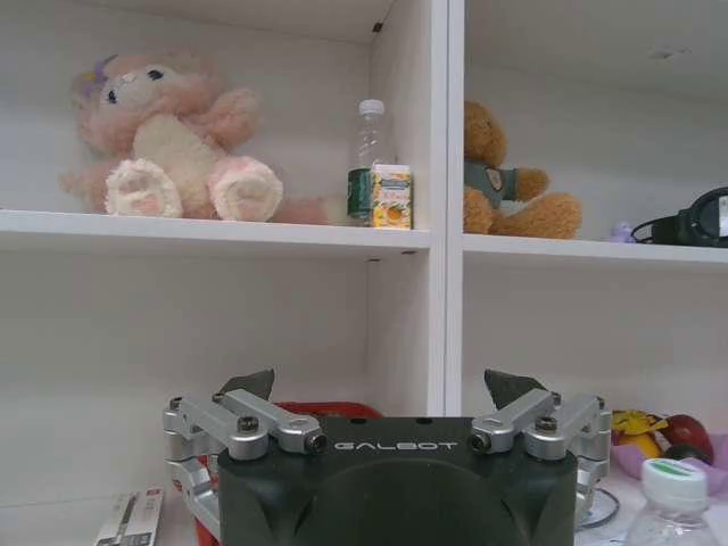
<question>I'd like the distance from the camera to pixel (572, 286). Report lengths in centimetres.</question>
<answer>78.0 centimetres.</answer>
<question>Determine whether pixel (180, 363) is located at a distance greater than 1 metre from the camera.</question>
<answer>No.</answer>
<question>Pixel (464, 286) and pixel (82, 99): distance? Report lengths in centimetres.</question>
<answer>60.0 centimetres.</answer>
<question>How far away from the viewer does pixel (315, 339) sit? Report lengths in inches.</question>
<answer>26.1 inches.</answer>
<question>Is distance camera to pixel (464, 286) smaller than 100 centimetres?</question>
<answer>Yes.</answer>
